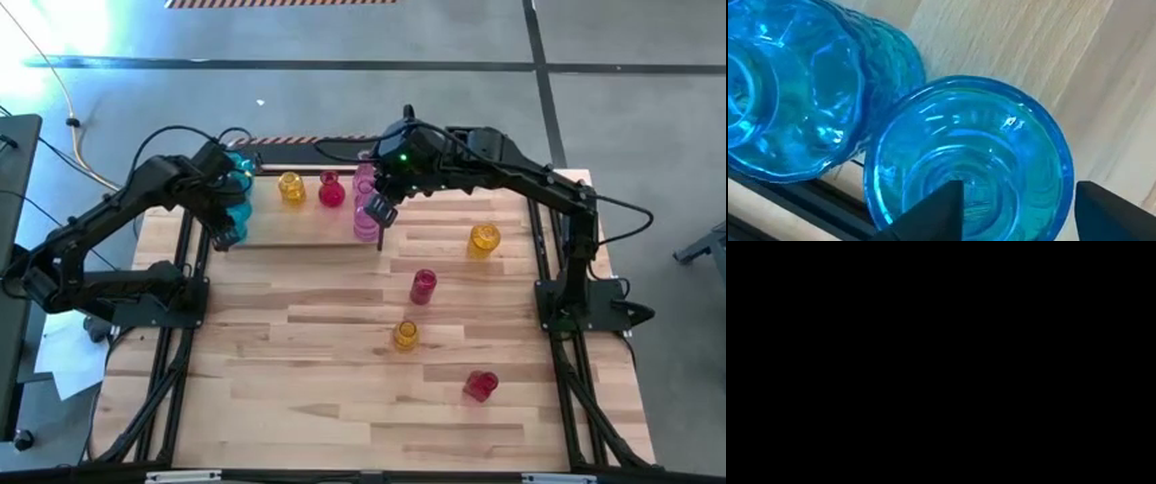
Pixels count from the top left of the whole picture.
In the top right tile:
Prompt: How do I reposition the tool tip sideways and up or down so it's aimed at the cyan vase at [969, 173], in cm? Reply in plain English.
Response: Go 1.6 cm left and 0.4 cm up.

Prompt: distance camera the cyan vase at [969, 173]
[cm] Reply in plain English.
Response: Depth: 11.4 cm.

